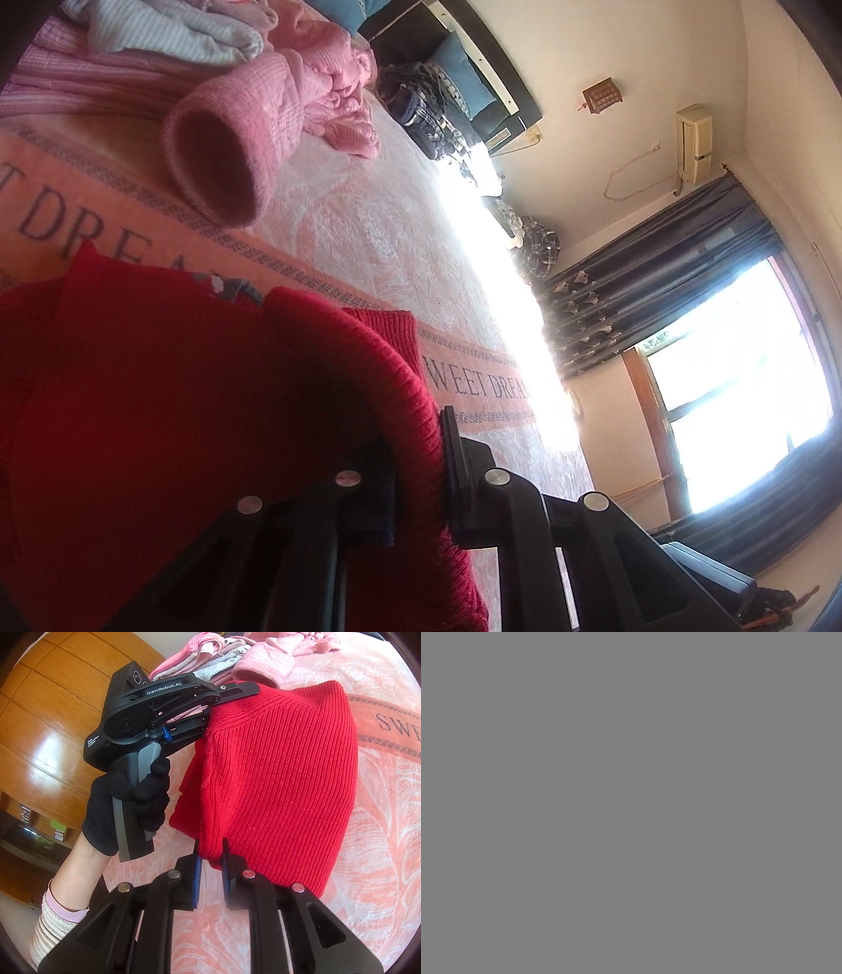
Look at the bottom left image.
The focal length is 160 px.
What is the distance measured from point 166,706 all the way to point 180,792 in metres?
0.215

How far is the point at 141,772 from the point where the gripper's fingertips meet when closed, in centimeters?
9.4

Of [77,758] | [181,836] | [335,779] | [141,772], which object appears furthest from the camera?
[77,758]

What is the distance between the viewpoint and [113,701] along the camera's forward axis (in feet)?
0.296

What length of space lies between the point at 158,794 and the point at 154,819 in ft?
0.088

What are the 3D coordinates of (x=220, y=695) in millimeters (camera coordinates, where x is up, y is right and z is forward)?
(96, 8, 119)

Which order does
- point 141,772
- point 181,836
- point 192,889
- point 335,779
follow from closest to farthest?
point 192,889, point 335,779, point 141,772, point 181,836

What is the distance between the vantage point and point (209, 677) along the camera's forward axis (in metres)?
0.335

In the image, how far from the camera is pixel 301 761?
0.105 meters

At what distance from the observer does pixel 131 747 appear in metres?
0.128

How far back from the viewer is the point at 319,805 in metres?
0.100

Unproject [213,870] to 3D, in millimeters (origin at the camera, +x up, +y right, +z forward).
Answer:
(-95, 3, 215)

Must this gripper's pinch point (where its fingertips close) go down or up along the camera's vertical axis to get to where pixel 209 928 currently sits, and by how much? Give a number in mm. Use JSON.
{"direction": "down", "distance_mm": 138}

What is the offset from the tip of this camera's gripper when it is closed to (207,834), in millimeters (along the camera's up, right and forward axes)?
(15, -4, -20)

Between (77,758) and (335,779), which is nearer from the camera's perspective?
(335,779)

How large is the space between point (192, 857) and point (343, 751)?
0.141 metres

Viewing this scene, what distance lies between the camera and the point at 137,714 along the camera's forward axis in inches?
3.90

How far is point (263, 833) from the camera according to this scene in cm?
11.7

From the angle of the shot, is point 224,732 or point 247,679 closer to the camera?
point 224,732

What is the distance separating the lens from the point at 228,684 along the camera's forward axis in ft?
0.382

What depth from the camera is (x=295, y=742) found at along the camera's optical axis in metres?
0.106

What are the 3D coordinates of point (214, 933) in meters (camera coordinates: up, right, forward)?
(-0.179, 0.004, 0.171)

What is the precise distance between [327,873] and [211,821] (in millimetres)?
104

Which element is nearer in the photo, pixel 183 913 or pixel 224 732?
pixel 224 732

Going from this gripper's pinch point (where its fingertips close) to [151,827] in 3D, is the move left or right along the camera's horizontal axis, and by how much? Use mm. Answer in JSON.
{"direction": "left", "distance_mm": 60}

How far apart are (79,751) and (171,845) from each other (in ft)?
5.037

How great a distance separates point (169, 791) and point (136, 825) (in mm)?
225
